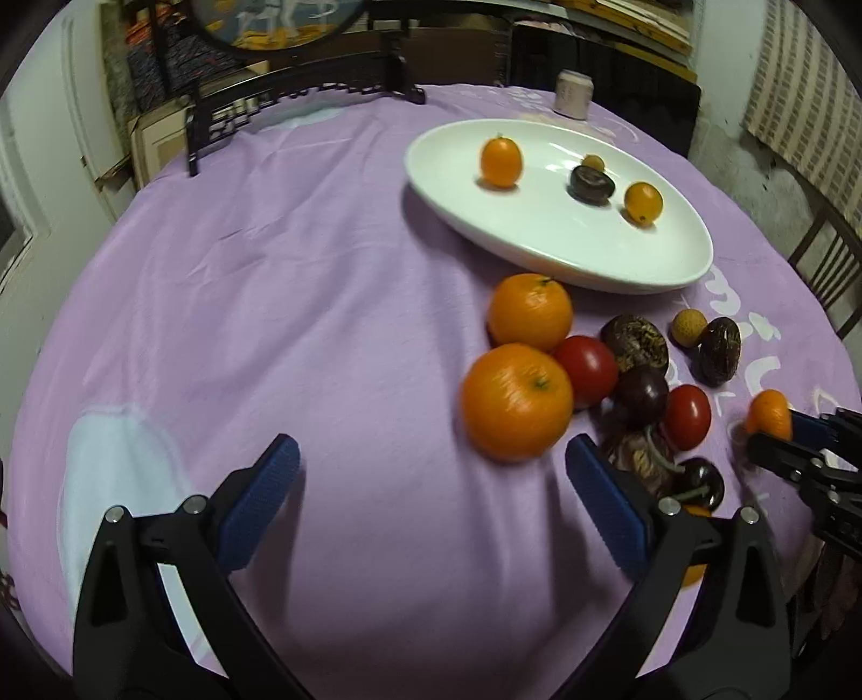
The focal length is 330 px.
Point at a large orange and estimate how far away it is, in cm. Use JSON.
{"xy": [516, 401], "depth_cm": 11.0}
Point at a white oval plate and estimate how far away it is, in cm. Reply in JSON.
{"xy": [673, 264], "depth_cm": 19.5}
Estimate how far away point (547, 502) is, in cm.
11.5
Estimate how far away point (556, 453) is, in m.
0.128
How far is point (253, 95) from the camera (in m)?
0.342
